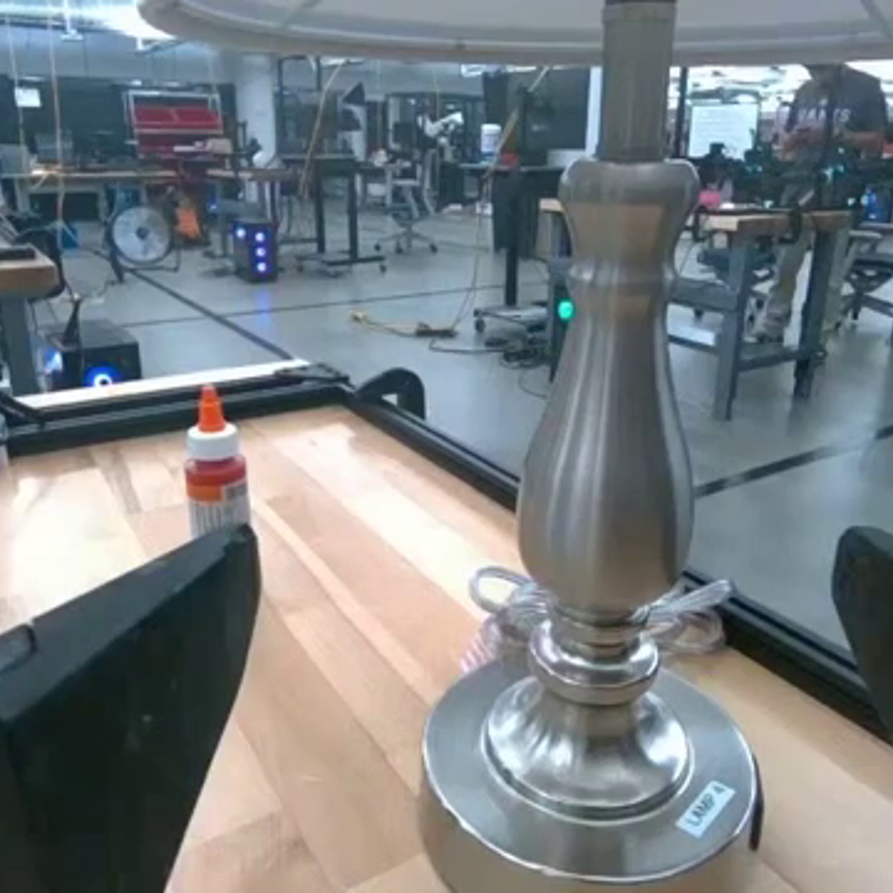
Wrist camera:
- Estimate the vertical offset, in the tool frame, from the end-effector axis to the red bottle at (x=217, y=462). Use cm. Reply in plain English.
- The gripper should go 11.3 cm down.
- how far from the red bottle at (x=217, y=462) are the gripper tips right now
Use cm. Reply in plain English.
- About 37.6 cm from the red bottle at (x=217, y=462).
